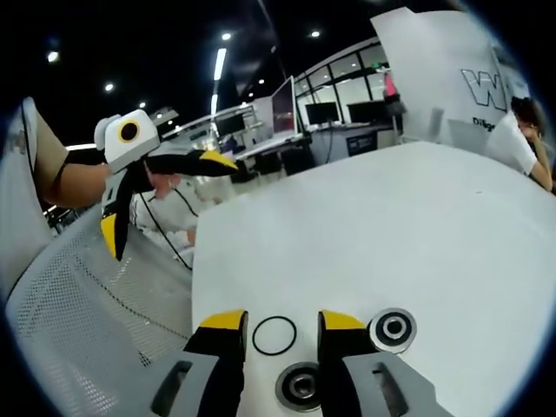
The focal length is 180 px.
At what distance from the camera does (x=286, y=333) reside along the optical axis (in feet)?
0.493

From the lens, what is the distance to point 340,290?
0.583 feet

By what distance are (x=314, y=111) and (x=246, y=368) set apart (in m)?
2.688

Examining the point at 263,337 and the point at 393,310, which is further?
the point at 263,337

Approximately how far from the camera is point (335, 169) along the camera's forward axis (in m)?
0.534

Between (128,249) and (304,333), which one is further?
(128,249)

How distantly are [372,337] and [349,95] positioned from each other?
3.965 m

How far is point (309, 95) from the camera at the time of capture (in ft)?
12.211

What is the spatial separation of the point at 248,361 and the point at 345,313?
0.337 ft

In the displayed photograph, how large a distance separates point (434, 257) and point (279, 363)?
0.694 ft

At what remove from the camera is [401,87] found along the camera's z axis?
1.410m

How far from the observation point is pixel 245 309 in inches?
7.33

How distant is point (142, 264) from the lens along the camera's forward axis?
0.200 meters

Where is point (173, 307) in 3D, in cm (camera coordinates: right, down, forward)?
(-14.6, 12.0, 20.0)

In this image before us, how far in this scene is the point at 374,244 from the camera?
221 mm

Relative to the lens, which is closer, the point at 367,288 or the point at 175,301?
the point at 367,288

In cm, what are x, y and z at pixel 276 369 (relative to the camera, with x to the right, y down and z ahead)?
(-0.3, 12.7, 11.9)

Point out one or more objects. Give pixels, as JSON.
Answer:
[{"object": "ring", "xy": [274, 336]}]
